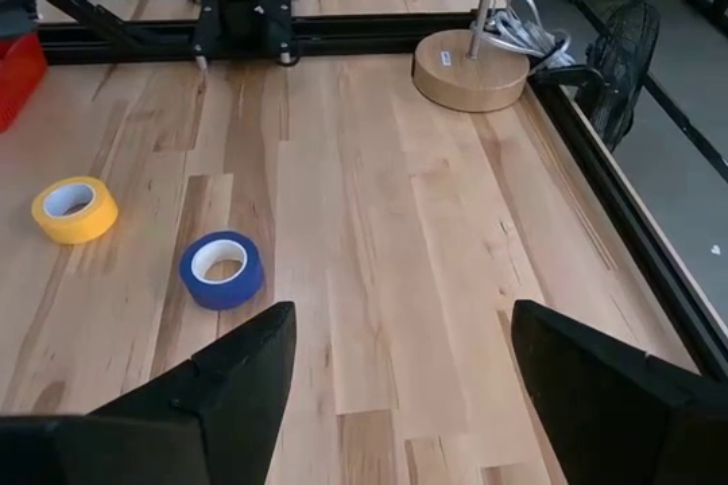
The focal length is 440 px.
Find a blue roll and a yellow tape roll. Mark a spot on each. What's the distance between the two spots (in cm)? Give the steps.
Blue roll: at (221, 247), depth: about 36.5 cm
Yellow tape roll: at (74, 210), depth: about 40.5 cm
Offset in the image plane: about 15.6 cm
Depth offset = 40.5 - 36.5 = 4.0 cm
Total distance = sqrt(offset in the image plane^2 + depth offset^2) = sqrt(15.6^2 + 4.0^2) = 16.1 cm
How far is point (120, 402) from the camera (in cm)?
6.1
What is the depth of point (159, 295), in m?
0.356
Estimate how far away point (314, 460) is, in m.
0.283
